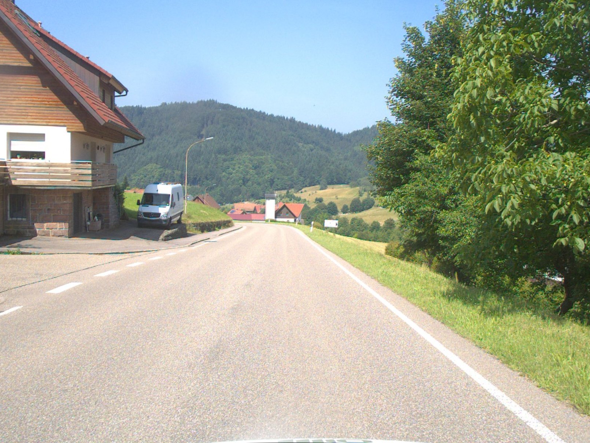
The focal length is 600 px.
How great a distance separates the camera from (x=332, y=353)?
21.9 feet

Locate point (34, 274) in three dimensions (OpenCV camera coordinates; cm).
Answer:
(-606, 117, 1387)

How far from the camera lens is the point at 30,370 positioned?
589 centimetres

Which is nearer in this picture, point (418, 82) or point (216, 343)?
point (216, 343)

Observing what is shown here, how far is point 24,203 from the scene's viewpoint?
28035 millimetres

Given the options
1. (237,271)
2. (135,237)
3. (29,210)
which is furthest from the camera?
(135,237)

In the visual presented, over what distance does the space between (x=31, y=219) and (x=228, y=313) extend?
71.4 feet

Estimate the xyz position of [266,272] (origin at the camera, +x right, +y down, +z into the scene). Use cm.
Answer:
(-76, 132, 1608)

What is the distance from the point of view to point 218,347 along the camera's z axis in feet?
22.9

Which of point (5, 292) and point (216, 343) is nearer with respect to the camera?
point (216, 343)

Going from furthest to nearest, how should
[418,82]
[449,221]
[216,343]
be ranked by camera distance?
[418,82], [449,221], [216,343]

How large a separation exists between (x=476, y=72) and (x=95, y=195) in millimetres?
29233

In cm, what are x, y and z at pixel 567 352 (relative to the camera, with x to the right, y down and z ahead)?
(292, 133, 640)

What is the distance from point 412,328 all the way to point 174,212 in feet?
102

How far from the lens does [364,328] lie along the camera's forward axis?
8.25 metres

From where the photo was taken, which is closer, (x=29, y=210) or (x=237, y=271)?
(x=237, y=271)

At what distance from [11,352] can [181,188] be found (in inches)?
1394

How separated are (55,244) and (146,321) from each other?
17.9 meters

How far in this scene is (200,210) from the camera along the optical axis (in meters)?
61.3

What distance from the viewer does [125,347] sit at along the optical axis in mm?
6910

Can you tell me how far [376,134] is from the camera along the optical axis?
25577mm

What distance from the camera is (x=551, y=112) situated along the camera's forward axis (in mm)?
9468

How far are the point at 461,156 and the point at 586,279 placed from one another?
6.33 m
